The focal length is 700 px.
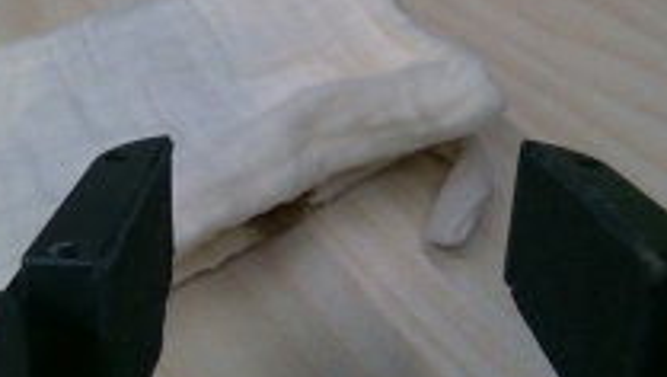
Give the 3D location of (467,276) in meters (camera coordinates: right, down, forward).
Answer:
(0.028, 0.018, 0.150)

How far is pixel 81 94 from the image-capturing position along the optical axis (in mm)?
155

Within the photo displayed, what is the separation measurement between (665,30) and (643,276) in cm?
13.6

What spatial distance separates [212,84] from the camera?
0.501 feet

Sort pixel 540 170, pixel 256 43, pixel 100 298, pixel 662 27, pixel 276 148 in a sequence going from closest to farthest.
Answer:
pixel 100 298
pixel 540 170
pixel 276 148
pixel 256 43
pixel 662 27

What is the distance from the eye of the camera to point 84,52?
15.9 centimetres

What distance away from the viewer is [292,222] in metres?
0.153

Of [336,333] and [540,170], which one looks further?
[336,333]

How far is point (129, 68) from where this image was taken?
158mm

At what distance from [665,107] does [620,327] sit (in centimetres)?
11.5

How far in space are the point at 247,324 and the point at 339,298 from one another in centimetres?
2.0

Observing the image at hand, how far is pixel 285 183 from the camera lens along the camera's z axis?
0.144m

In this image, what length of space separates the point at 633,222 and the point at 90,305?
2.24 inches

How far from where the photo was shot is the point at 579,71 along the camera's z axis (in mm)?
177

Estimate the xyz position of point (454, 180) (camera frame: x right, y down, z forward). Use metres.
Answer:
(0.027, -0.002, 0.161)

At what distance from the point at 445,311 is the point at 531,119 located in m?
0.053

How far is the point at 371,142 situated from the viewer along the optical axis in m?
0.142

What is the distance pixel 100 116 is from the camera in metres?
0.152

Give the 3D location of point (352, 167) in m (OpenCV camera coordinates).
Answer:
(0.004, -0.005, 0.151)

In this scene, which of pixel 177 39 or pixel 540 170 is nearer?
pixel 540 170

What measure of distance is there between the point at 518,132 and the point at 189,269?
0.271ft

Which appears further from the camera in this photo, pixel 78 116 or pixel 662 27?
pixel 662 27

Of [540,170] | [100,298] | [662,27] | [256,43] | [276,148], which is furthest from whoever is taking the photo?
[662,27]
